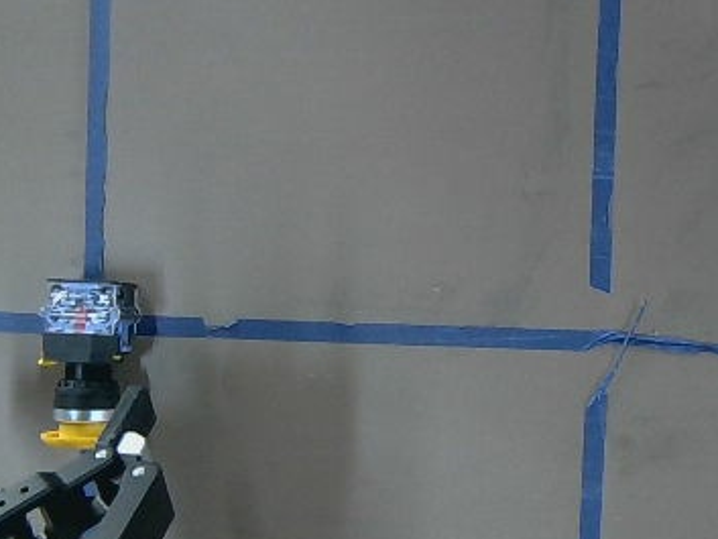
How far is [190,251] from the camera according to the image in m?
0.46

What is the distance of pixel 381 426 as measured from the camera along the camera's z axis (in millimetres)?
448

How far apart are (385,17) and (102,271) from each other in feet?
0.60

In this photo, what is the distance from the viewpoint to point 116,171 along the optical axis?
0.47m

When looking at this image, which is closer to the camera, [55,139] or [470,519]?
[470,519]

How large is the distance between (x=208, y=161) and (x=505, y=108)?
143mm

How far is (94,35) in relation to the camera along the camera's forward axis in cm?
47.0

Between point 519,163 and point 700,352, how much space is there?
0.400 ft

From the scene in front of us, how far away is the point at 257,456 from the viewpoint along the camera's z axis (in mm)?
457

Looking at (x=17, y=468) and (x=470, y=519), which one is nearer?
(x=470, y=519)

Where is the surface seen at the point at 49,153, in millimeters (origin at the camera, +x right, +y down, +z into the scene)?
(-148, -55, 474)

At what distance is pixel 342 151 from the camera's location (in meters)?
0.45

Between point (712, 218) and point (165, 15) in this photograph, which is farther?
point (165, 15)

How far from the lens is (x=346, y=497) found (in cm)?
45.0

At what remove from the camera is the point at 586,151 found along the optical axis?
0.43 m

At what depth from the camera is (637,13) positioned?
431 millimetres

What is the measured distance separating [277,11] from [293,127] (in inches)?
2.16

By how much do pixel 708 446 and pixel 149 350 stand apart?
270mm

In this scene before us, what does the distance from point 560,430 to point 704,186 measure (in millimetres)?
132

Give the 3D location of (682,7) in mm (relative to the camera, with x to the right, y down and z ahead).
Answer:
(148, -121, 428)

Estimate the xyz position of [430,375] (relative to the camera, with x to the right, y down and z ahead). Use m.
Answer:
(0.034, 0.050, 0.445)
